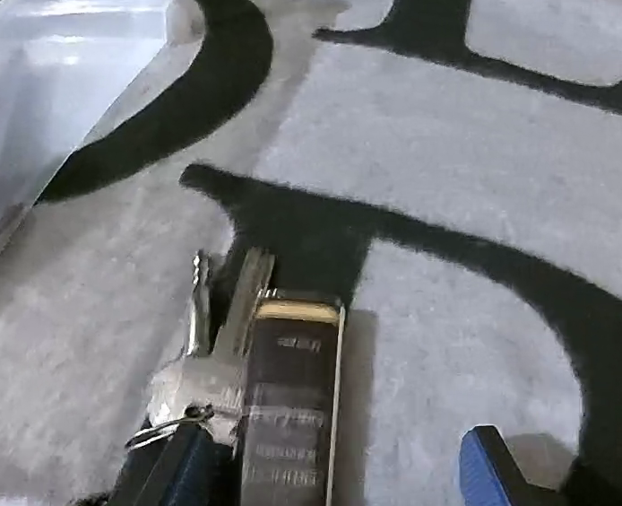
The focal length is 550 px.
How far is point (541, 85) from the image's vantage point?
23.0 centimetres

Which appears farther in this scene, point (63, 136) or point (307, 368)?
point (63, 136)

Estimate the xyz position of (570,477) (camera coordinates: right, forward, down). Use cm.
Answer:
(6.4, 11.8, 5.5)

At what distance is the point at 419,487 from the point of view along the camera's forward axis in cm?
12.0

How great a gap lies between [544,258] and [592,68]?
14.0 cm

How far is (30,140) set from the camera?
17.8 cm

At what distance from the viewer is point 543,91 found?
22.7 cm

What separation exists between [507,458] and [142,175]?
154mm

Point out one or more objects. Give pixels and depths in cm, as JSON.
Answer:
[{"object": "flat rectangular bottle", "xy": [288, 455], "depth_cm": 11.7}]

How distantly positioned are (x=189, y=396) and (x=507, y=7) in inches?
10.39

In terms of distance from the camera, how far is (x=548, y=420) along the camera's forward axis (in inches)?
5.09

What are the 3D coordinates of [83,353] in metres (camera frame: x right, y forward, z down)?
(-0.065, 0.146, 0.027)

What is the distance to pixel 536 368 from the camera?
14.0 cm

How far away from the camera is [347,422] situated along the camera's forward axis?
5.20 inches

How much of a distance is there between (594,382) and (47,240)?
17.8 cm

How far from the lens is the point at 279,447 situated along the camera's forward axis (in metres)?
0.12

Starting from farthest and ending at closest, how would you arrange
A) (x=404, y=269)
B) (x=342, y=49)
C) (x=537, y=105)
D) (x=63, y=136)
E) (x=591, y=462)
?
(x=342, y=49) → (x=537, y=105) → (x=63, y=136) → (x=404, y=269) → (x=591, y=462)

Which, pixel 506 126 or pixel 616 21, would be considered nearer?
pixel 506 126
